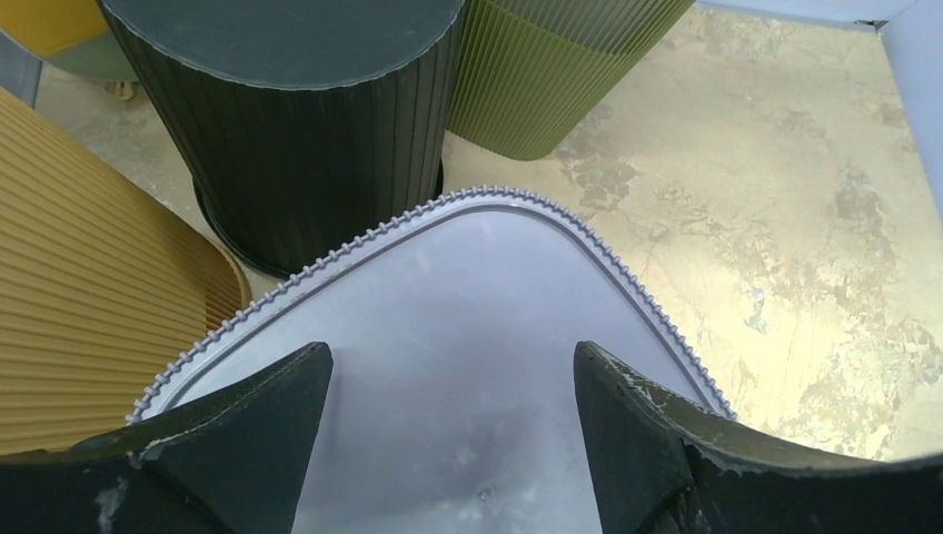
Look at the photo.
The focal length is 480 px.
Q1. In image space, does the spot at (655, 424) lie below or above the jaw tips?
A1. below

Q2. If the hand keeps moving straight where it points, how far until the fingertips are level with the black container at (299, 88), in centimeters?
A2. 12.4

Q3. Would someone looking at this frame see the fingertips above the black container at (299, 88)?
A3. no

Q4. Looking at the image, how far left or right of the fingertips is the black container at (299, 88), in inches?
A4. 2.9 to the left

